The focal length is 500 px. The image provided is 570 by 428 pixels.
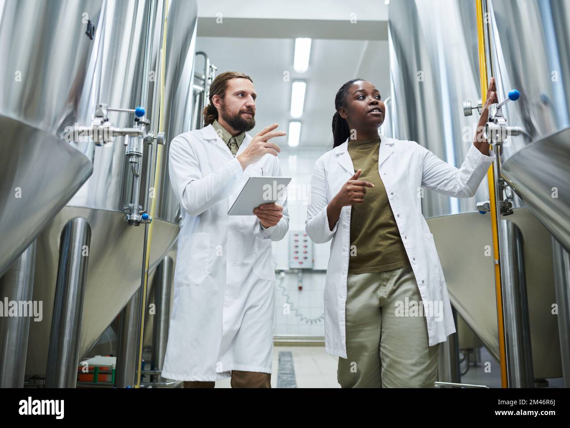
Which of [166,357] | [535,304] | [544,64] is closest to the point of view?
[544,64]

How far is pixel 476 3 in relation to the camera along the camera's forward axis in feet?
7.13

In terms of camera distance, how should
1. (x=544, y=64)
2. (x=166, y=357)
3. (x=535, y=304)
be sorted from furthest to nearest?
(x=535, y=304) > (x=166, y=357) > (x=544, y=64)

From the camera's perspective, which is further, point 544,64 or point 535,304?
point 535,304

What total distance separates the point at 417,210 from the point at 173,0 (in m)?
2.08

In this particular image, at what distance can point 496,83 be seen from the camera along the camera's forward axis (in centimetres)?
176

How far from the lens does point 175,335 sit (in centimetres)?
170

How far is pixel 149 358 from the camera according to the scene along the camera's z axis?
492cm

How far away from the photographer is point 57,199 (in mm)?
1571

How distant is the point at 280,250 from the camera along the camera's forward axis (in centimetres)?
826

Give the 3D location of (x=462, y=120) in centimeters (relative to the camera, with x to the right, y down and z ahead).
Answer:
(87, -46, 247)

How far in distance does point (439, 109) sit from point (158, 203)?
160 centimetres

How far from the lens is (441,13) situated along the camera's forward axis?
8.63 ft

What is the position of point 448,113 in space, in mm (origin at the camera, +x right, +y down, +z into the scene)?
(824, -507, 2522)

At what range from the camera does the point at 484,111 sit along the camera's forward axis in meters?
1.64

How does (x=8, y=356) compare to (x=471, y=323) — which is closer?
(x=8, y=356)

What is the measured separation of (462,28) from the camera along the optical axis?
252 centimetres

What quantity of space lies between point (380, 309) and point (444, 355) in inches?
58.7

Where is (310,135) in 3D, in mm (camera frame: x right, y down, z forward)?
(432, -1299, 8327)

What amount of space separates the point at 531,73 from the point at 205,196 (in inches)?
42.4

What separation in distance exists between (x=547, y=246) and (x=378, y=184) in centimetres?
109

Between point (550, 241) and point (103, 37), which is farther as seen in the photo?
point (550, 241)

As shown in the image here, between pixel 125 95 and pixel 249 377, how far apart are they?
4.35 ft
